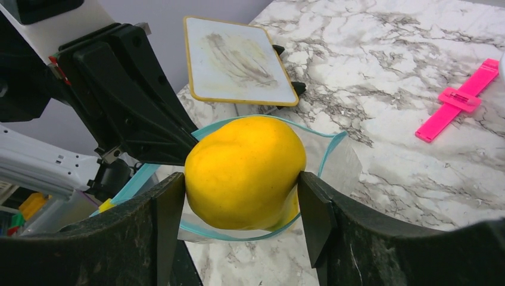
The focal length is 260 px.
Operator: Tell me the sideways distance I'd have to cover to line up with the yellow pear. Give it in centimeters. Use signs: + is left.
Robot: -0.3
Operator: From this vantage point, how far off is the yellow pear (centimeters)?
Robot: 12.5
